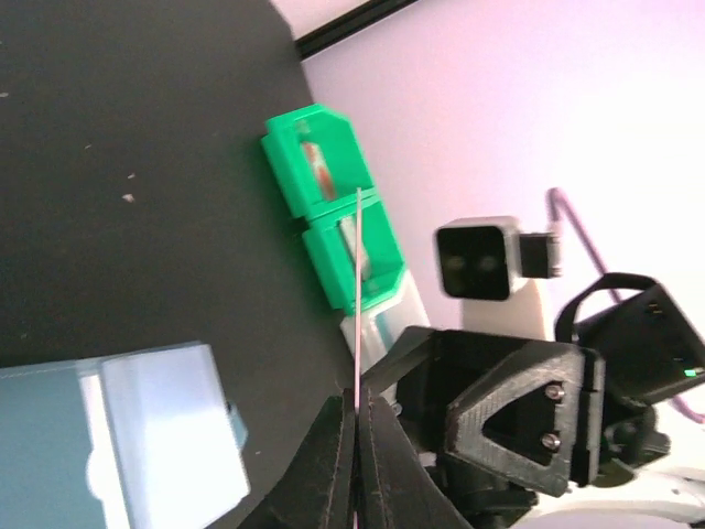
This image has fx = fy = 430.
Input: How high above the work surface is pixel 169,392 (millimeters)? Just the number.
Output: 16
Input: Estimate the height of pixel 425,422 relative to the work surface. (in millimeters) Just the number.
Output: 139
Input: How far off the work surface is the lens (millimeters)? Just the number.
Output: 196
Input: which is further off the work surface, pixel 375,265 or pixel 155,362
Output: pixel 375,265
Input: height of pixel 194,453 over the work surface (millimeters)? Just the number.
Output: 18
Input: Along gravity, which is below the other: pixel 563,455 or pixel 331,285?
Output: pixel 331,285
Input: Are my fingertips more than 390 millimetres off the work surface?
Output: No
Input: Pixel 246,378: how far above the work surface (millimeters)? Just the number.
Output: 0
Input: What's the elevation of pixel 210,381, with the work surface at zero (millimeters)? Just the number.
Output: 19
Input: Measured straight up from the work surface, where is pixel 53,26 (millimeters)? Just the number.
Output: 0
